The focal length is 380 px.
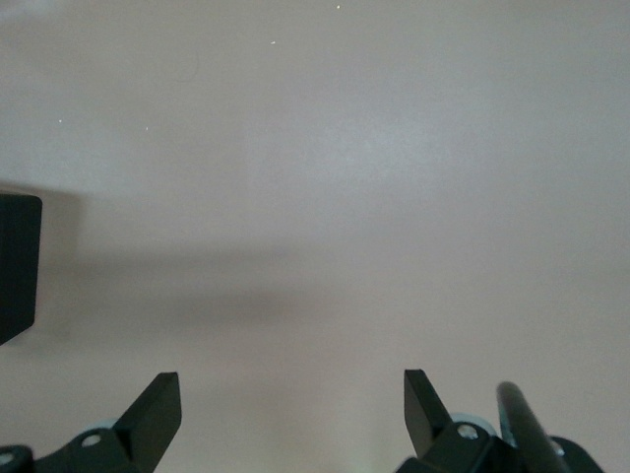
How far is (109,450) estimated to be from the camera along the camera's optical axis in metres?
0.10

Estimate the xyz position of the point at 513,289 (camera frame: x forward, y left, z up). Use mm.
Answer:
(643, -332, -87)

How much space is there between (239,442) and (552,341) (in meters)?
0.58

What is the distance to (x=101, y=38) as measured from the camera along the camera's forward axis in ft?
1.95

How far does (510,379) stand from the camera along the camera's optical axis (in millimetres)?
662

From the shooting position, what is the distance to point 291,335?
2.143ft

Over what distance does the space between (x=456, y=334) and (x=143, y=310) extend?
53.8 centimetres

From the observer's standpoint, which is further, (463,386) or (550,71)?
(463,386)

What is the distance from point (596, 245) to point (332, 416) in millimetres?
536

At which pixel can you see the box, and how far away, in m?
[15, 262], 0.573 m

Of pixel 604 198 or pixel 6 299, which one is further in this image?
pixel 604 198

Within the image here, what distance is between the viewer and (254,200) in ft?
2.05

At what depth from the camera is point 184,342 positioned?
655 mm

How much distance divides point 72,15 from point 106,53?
76 mm

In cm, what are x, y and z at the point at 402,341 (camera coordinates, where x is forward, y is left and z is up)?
(65.4, -14.5, -17.8)

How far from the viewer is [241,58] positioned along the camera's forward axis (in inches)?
23.58

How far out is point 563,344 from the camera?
65.4 centimetres
